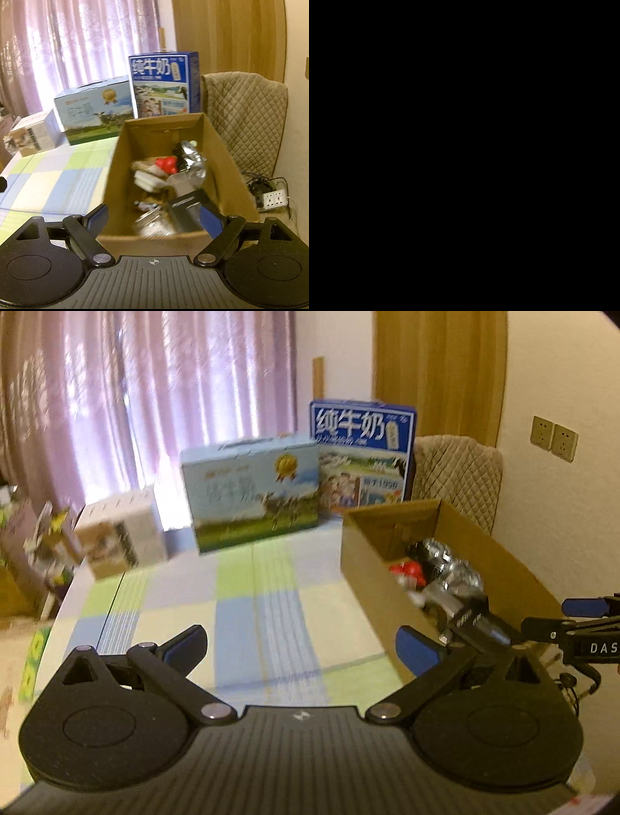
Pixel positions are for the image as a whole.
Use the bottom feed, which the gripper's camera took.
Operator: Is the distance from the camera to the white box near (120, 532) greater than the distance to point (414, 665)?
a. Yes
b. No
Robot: a. Yes
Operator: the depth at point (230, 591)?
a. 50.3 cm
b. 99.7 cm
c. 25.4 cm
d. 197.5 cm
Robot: a. 50.3 cm
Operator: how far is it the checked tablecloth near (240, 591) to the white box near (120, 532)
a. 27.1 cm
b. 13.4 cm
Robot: a. 27.1 cm
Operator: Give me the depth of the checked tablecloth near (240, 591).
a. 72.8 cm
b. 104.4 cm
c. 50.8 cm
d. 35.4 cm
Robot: c. 50.8 cm
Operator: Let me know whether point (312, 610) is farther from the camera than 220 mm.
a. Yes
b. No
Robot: a. Yes
